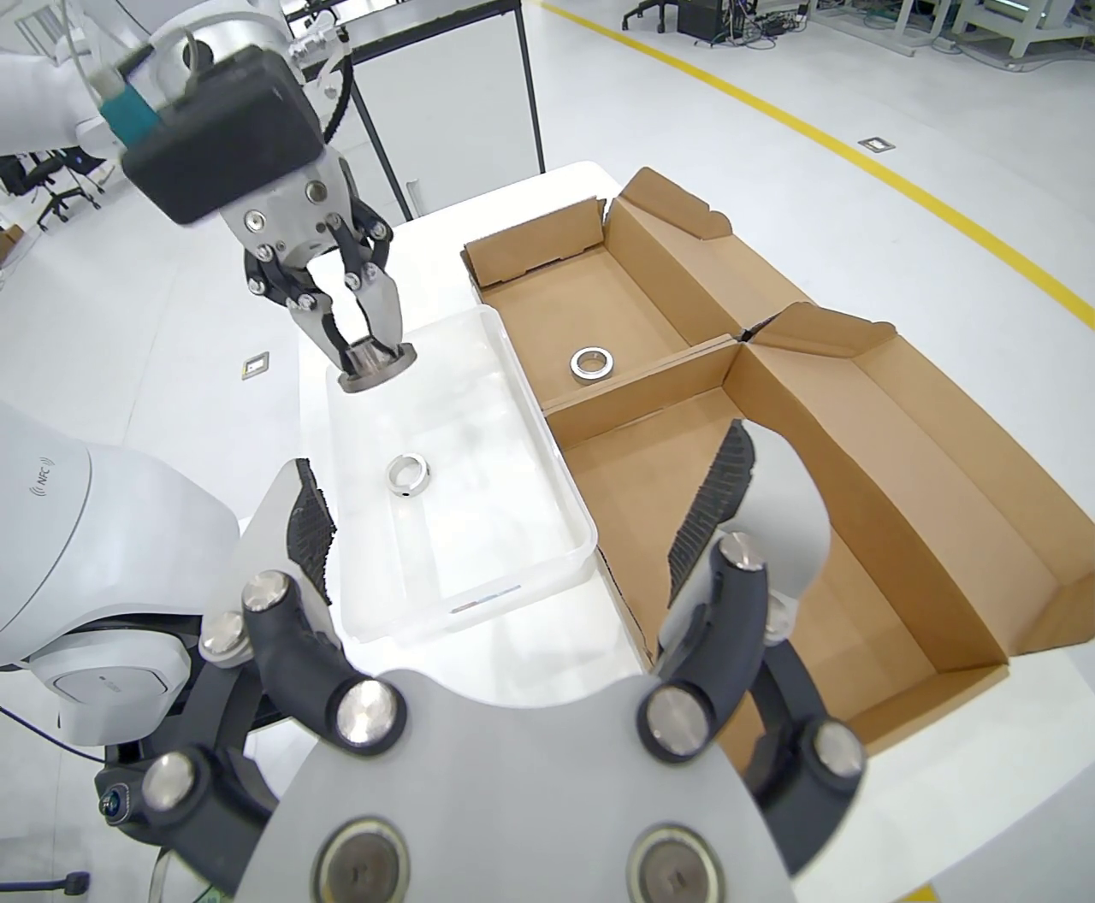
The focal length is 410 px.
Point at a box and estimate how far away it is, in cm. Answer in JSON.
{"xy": [960, 563], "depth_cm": 26.8}
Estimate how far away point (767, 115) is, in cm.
205.8
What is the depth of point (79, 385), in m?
1.901
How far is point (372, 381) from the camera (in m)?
0.270
